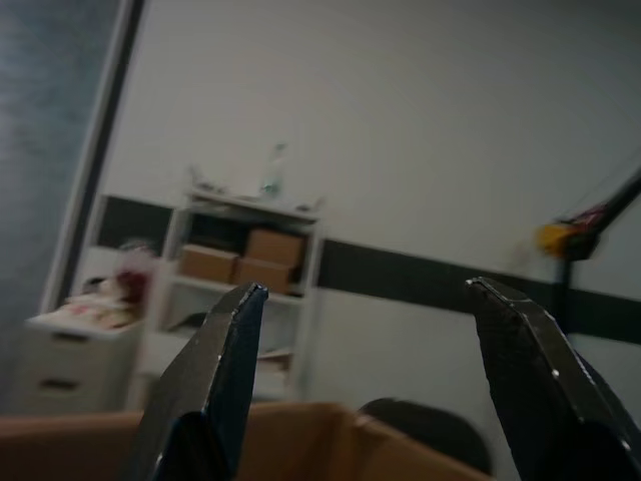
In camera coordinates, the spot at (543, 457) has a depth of 2.8 inches.
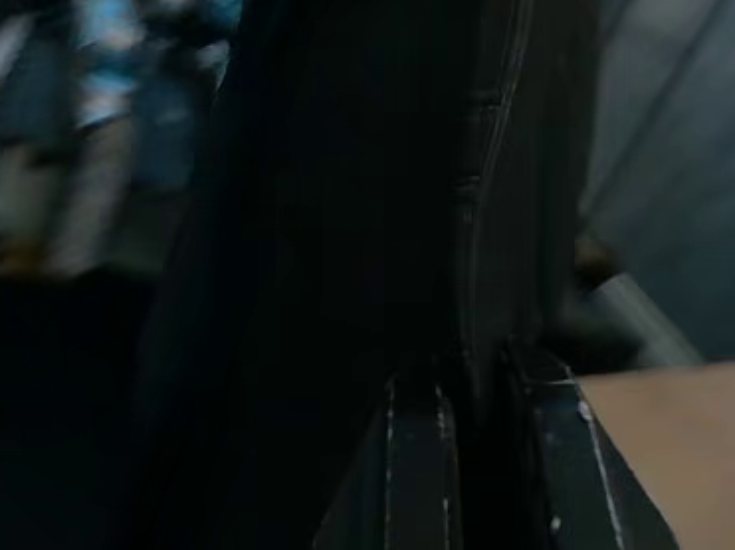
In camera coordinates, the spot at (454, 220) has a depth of 4.1 inches.
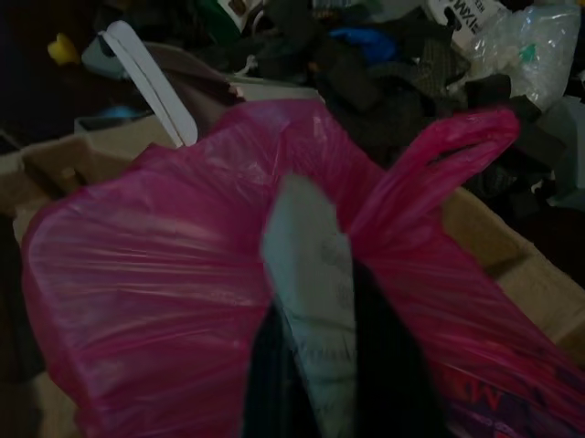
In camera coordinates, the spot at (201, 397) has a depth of 3.7 inches.
